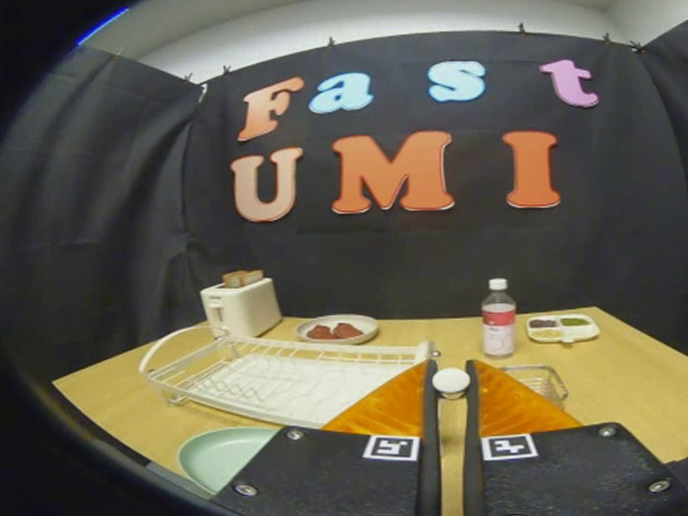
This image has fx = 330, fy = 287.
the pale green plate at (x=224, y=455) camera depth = 0.295 metres
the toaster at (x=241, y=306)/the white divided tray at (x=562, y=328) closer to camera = The white divided tray
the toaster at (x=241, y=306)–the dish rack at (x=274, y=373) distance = 0.231 metres
